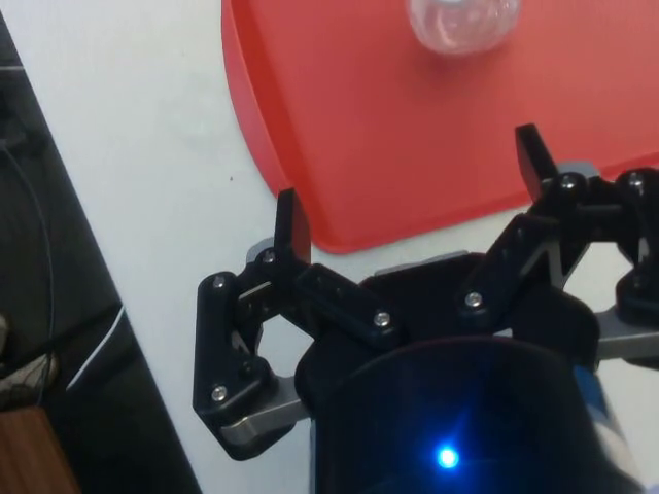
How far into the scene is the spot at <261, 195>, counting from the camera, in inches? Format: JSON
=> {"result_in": 22.7}
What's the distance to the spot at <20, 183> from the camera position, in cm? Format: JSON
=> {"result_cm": 161.0}
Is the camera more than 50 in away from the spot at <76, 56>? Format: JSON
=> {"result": false}
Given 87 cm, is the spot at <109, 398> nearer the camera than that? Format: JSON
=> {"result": false}
